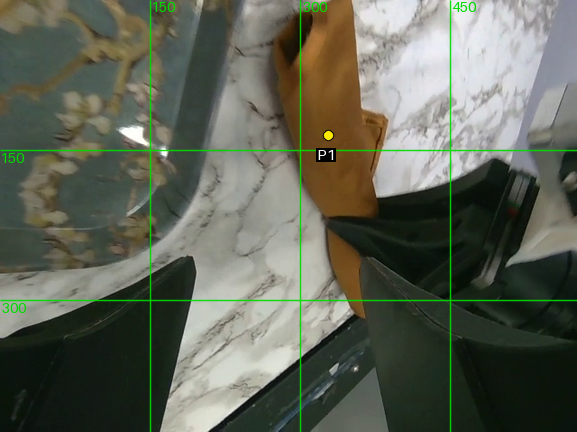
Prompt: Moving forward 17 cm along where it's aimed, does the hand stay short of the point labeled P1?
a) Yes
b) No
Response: b

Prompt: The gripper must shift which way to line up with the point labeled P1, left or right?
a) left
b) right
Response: b

